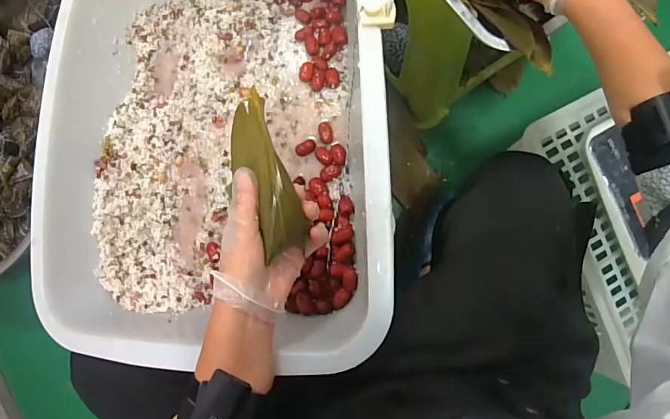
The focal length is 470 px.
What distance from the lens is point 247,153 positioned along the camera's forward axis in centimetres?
38.7

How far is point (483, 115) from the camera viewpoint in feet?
2.972

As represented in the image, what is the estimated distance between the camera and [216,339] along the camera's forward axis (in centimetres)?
37.8

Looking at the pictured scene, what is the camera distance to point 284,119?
1.970 feet

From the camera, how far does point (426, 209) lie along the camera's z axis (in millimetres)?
867

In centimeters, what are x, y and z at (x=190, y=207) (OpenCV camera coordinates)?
(-19.3, 0.0, 60.5)

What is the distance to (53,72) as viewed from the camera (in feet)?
1.572

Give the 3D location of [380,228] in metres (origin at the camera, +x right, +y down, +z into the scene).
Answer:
(0.040, 0.017, 0.416)

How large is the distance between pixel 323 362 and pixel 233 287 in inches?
4.46

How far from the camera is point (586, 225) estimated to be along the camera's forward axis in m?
0.480

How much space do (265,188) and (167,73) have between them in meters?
0.363

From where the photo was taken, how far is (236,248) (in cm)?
37.3

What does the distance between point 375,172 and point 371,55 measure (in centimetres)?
11.4

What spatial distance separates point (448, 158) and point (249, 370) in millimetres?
650

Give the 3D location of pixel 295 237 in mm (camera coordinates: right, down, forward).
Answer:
(-34, 25, 404)

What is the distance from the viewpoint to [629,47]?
0.278 meters
